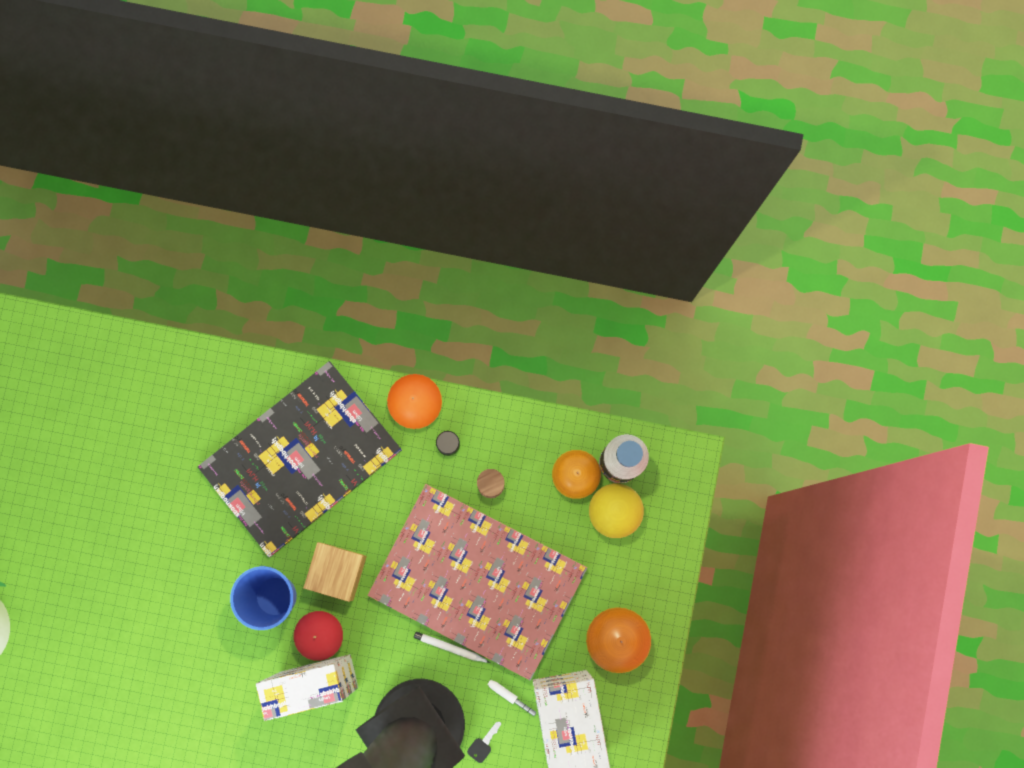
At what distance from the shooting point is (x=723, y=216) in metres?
2.201

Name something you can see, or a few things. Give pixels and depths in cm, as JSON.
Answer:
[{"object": "plug", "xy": [510, 696], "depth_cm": 186.4}, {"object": "book", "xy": [299, 459], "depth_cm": 189.4}]

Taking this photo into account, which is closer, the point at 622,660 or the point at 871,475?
the point at 622,660

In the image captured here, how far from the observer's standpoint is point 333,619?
6.055 ft

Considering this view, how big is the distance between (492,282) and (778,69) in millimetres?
686

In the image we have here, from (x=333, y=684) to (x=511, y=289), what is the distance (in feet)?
4.287

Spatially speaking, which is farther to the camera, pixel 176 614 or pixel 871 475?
pixel 871 475

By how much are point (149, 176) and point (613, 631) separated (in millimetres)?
1361

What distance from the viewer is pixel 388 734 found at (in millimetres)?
1497

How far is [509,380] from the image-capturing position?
2855 mm

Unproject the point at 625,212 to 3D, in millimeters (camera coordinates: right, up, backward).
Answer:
(170, 257, -2293)

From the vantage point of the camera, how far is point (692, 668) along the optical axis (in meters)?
2.794

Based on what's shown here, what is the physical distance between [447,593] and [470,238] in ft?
3.208

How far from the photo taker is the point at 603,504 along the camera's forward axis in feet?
6.042

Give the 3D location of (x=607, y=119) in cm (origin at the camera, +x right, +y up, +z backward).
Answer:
(11.6, 32.1, -185.5)

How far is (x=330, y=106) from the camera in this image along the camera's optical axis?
2041mm

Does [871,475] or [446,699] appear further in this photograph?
[871,475]

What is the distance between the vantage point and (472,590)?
73.59 inches
